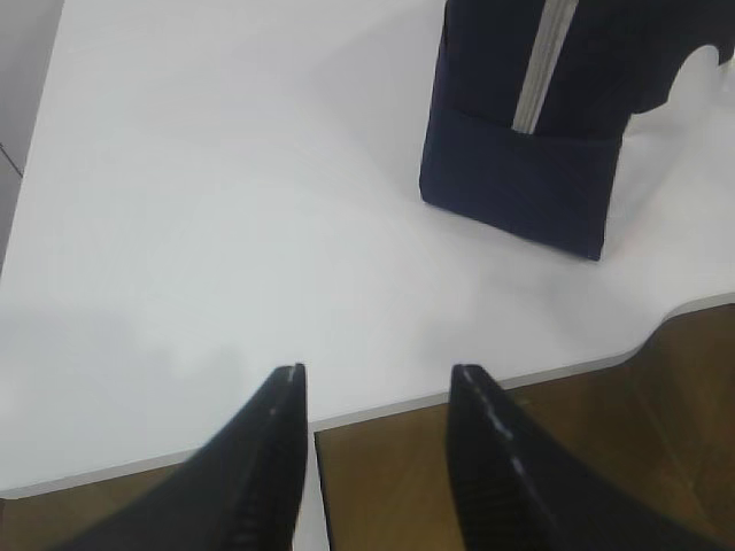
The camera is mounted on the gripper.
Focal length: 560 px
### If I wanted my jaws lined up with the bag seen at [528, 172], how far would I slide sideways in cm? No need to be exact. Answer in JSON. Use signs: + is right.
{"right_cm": 10}

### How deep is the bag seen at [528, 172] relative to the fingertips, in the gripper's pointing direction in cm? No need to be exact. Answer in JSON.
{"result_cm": 27}

